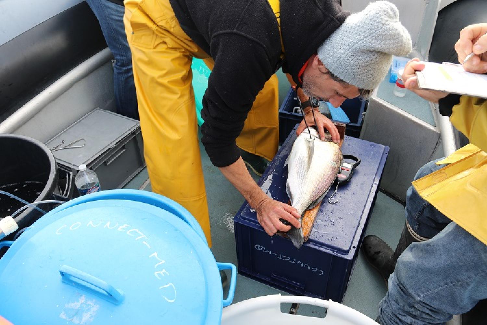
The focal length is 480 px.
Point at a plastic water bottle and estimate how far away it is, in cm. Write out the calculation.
Location: (86, 180)
Endpoints: (80, 164), (91, 192)
Span in pixels = √((91 - 80)² + (192 - 164)²) = 30 px
Physical span ≈ 13.2 cm
Distance from the camera = focal length × physical span / span in pixels = 480 × 13.2 / 30 = 211.2 cm
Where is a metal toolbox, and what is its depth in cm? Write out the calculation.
Location: (100, 149)
Endpoints: (54, 157), (142, 142)
Span in pixels = √((142 - 54)² + (157 - 142)²) = 89 px
Physical span ≈ 43.9 cm
Distance from the camera = focal length × physical span / span in pixels = 480 × 43.9 / 89 = 236.8 cm
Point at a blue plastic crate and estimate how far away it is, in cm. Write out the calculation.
Location: (324, 236)
Endpoints: (264, 282), (387, 147)
Span in pixels = √((387 - 264)² + (282 - 147)²) = 183 px
Physical span ≈ 72.4 cm
Distance from the camera = focal length × physical span / span in pixels = 480 × 72.4 / 183 = 189.9 cm
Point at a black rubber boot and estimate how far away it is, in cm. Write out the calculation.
Location: (385, 252)
Endpoints: (368, 262), (412, 236)
Span in pixels = √((412 - 368)² + (262 - 236)²) = 51 px
Physical span ≈ 21.7 cm
Distance from the camera = focal length × physical span / span in pixels = 480 × 21.7 / 51 = 204.2 cm
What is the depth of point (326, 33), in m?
1.47
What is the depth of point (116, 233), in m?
1.24
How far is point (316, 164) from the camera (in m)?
1.97
